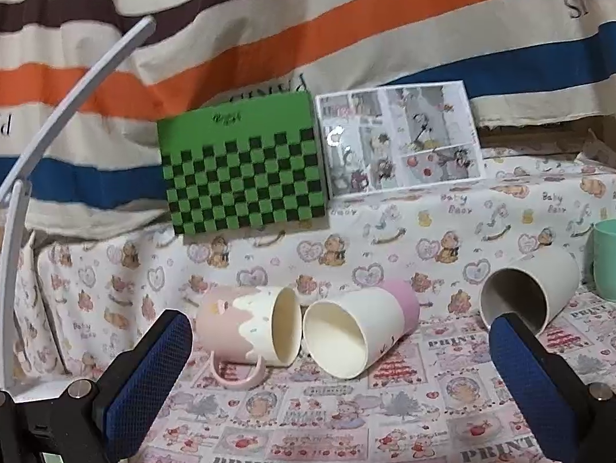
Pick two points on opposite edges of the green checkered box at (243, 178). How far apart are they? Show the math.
Physical size ≈ 13.2 cm
Edges: (231, 103), (252, 226)
Apparent size = √((252 − 231)² + (226 − 103)²) = 125 px
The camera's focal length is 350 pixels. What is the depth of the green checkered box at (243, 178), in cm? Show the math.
Distance = focal length × physical size ÷ apparent size = 350 × 13.2 ÷ 125 = 37.0 cm
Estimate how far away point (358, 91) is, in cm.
50.0
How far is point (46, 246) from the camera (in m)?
0.403
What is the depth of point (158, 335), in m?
0.087
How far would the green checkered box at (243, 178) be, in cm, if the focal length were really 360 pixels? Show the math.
Distance = focal length × physical size ÷ apparent size = 360 × 13.2 ÷ 125 = 38.0 cm
